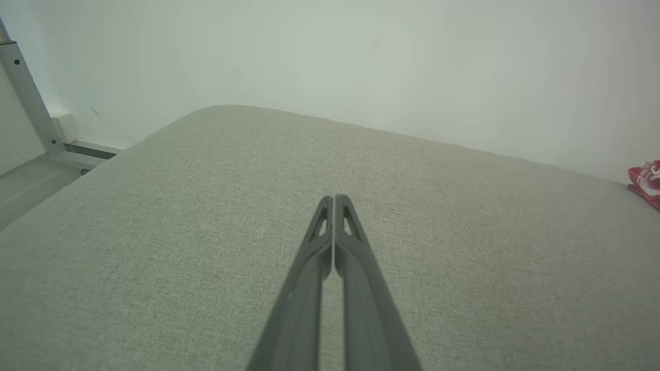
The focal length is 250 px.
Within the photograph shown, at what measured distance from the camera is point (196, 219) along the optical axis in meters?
0.233

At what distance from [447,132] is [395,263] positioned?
0.536m

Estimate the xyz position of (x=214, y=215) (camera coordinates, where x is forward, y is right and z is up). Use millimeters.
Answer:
(240, -112, -18)

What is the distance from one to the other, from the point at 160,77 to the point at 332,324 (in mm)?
759

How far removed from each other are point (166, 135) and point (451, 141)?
0.637 meters

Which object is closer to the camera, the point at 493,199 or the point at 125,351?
the point at 125,351

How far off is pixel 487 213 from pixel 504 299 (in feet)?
0.369

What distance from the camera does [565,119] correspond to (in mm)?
594

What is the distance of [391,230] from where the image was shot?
0.820 feet

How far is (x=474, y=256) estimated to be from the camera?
239 mm

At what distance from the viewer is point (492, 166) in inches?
16.11

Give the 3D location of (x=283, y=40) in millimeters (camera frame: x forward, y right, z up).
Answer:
(566, -108, 358)

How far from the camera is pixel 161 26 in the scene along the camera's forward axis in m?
0.570

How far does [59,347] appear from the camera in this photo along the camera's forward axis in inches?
5.61

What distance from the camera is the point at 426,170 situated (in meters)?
0.351

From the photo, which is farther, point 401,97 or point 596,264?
point 401,97

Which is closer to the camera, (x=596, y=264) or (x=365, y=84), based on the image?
(x=596, y=264)
